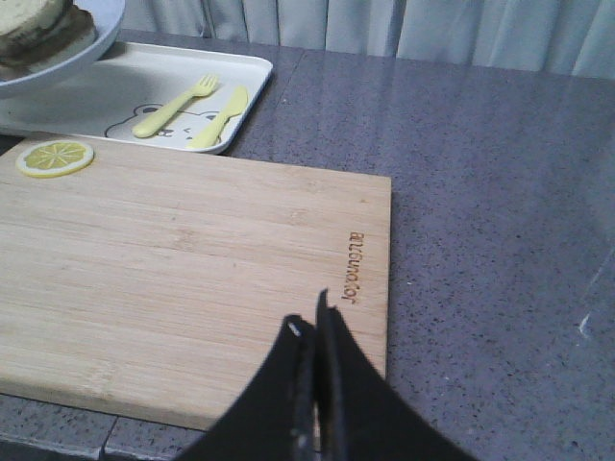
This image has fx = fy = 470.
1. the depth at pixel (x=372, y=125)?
53.0 centimetres from the camera.
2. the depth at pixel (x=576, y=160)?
49.1 centimetres from the camera.
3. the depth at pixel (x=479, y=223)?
39.4 centimetres from the camera.
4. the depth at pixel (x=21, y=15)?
40.8 centimetres from the camera.
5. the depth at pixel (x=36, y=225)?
33.2 centimetres from the camera.
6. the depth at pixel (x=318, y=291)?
29.7 centimetres from the camera.
